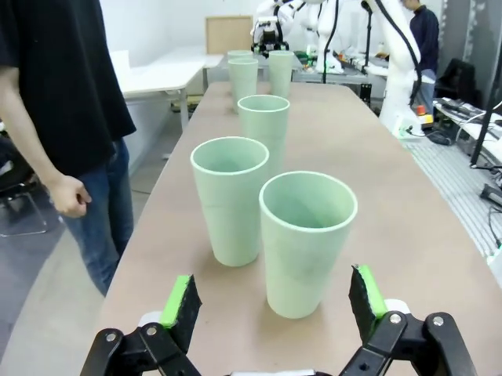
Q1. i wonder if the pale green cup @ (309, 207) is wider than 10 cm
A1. no

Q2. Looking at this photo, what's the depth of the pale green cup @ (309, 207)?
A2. 30.0 cm

